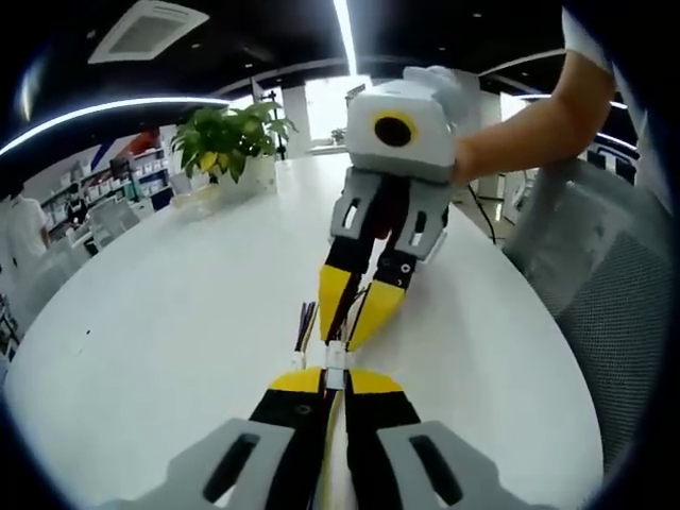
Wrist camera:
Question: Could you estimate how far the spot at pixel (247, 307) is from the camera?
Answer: 21.2 centimetres from the camera.

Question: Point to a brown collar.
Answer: No brown collar in view, so I can't say.

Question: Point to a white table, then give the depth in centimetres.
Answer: (159, 318), 20.0 centimetres

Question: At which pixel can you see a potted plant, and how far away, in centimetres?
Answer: (223, 142), 48.0 centimetres

